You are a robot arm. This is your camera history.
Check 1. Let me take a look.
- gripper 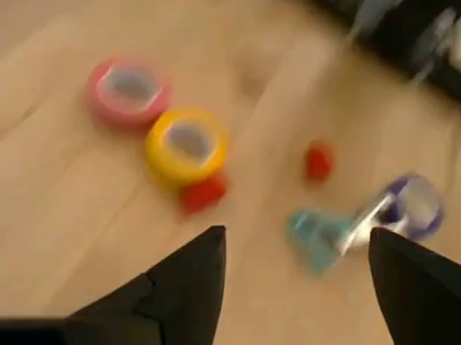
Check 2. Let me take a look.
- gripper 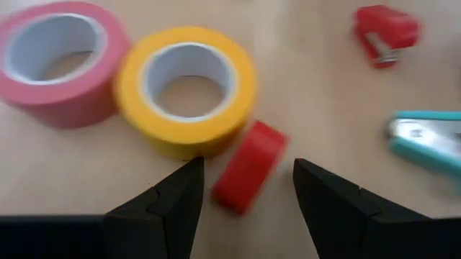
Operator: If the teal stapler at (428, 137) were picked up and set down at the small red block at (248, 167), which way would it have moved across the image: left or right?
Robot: left
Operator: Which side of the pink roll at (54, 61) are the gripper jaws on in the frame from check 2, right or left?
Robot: right
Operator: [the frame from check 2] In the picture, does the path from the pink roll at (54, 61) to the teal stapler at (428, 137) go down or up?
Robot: down
